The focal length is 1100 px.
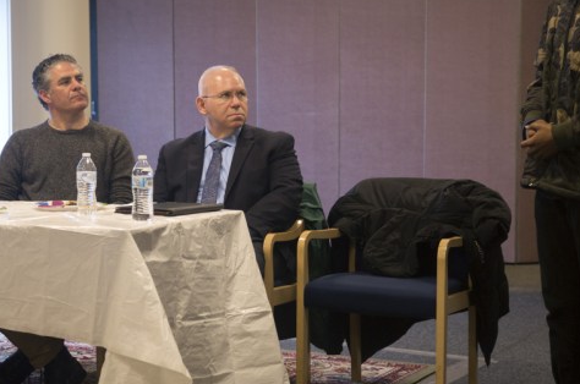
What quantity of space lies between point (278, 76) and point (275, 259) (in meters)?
4.09

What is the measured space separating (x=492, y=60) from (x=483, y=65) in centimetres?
7

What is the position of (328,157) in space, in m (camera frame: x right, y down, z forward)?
(0.28, -0.25, 8.01)

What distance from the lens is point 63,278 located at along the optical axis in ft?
10.4

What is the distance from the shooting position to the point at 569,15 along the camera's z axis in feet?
10.3

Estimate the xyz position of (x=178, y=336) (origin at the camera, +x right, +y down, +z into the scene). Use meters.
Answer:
(-0.34, 0.44, 3.30)

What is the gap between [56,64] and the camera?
4.38 m

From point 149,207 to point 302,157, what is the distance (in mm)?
4665

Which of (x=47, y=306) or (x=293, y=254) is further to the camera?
(x=293, y=254)

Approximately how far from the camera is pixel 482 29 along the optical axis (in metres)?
7.56

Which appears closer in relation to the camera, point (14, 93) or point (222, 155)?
point (222, 155)

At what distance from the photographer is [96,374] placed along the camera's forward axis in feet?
14.7

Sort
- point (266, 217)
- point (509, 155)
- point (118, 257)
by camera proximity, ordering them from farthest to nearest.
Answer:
point (509, 155) > point (266, 217) > point (118, 257)

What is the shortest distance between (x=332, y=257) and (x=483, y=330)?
0.68m

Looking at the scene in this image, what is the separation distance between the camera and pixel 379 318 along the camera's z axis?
440 cm

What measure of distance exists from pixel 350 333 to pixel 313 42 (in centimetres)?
392

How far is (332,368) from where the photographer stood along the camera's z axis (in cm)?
465

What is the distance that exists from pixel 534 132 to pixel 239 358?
3.81ft

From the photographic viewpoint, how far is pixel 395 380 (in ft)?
14.6

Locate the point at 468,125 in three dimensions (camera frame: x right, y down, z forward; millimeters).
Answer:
(1235, -463, 7629)

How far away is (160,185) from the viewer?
14.4 feet

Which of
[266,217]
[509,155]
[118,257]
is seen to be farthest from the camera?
[509,155]
